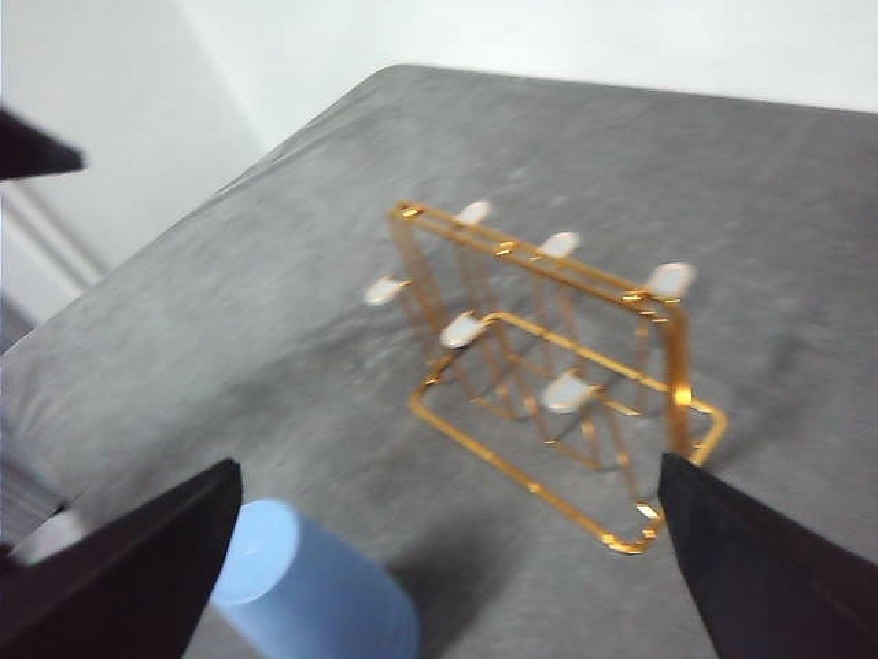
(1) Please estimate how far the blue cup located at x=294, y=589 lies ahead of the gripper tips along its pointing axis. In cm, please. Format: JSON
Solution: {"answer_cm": 14.1}
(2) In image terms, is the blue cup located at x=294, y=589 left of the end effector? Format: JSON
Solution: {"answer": true}
